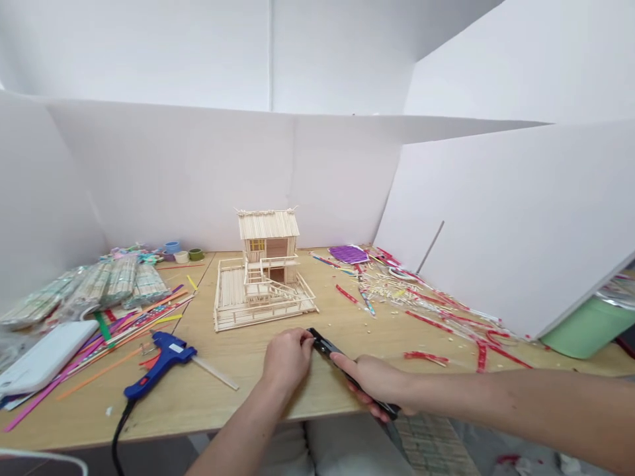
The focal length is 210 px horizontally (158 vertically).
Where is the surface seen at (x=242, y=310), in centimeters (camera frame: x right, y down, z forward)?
(-16.9, 21.7, 44.8)

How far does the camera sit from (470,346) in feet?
1.51

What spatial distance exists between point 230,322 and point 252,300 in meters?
0.07

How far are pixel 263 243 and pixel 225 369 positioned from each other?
0.34m

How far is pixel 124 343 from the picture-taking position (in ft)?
1.17

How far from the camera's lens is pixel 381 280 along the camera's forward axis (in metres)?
0.68

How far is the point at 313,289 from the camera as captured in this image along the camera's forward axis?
23.51 inches

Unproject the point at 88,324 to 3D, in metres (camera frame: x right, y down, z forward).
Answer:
(-0.468, 0.235, 0.366)

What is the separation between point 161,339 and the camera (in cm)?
36.2

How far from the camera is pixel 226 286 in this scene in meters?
0.56

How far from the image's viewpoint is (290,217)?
1.811 feet

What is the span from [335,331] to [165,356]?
32.4 cm

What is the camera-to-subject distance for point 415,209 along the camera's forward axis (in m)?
0.85

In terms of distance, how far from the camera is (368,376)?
0.30m

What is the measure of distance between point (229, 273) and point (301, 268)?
0.789ft

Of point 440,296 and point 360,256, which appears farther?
point 360,256

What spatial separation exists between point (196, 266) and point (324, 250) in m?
0.49

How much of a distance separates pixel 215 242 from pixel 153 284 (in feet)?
0.95

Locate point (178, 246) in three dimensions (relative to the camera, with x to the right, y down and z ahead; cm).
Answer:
(-49.8, 4.3, 68.0)

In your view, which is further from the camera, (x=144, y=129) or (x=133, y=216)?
(x=133, y=216)
